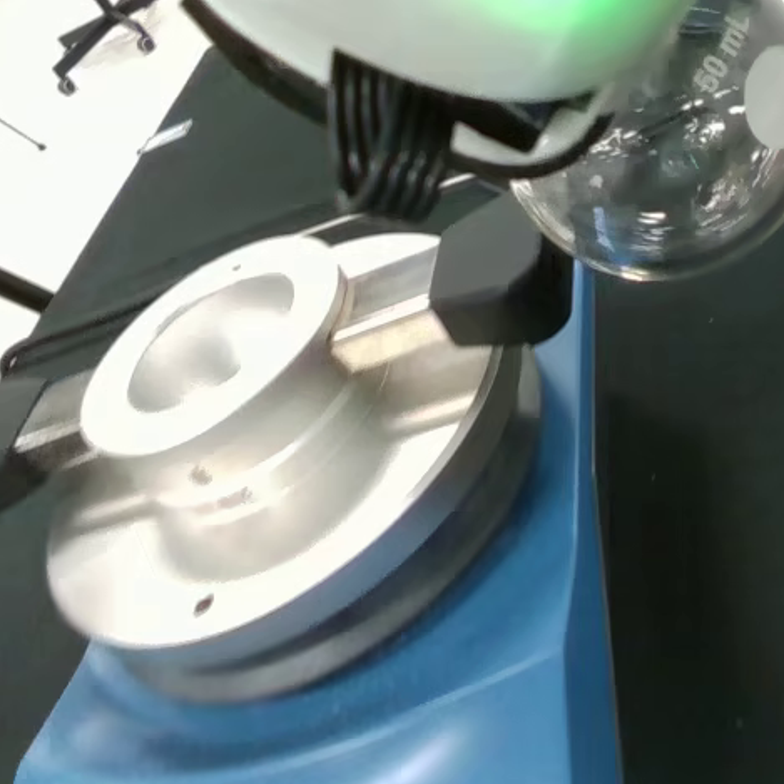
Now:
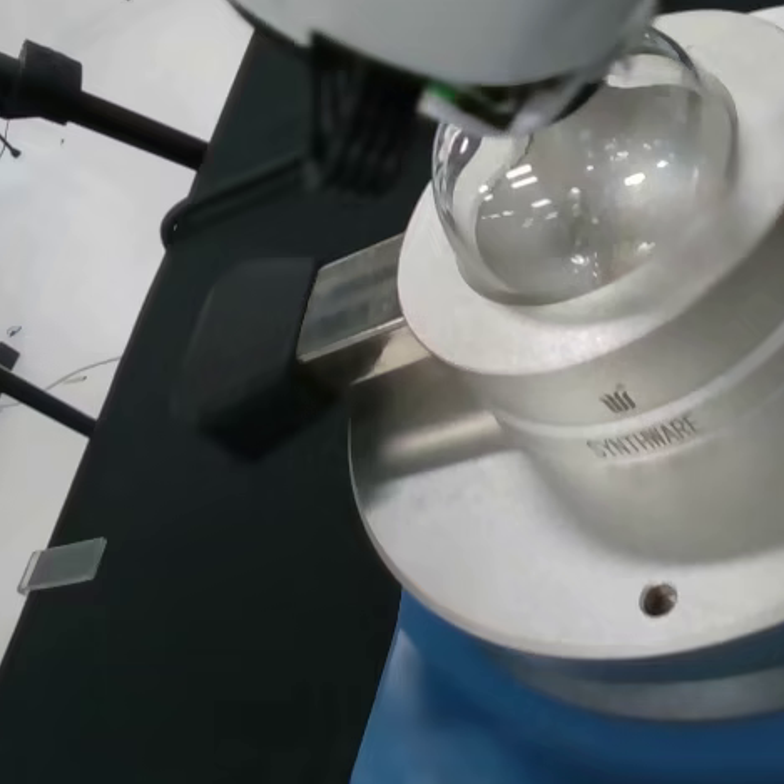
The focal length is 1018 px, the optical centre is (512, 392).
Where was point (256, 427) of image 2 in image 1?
out of view
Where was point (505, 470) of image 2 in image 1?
[144, 529]
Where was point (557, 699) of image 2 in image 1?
[165, 692]
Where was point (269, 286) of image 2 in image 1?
[10, 399]
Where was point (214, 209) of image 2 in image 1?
[50, 348]
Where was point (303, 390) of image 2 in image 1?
[17, 471]
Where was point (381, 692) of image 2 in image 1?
[59, 703]
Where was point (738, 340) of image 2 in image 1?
[272, 441]
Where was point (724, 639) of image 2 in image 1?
[234, 625]
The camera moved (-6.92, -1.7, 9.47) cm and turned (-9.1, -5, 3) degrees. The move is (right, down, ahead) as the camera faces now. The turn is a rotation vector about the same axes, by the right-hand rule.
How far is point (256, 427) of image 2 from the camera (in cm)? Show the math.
In image 1: out of view, so can't triangulate
Estimated depth ≈ 19.9 cm
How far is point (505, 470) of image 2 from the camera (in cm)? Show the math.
In image 1: (144, 529)
Lens distortion: small
With the camera's turn undone = (144, 529) rotated by (9.1, 5, -3) degrees = (248, 381)
Disparity in x = 248 − 505 = -257 px
Pixels from centre = 248 − 512 = -264 px
Depth = (focal length × move right − pixels from centre × move ahead) / disparity = (1018 × (-6.92) − (-264) × 9.47) / (-257) = (-7044.56 − (-2500.08)) / (-257) = -4544.48 / (-257) = 17.7 cm
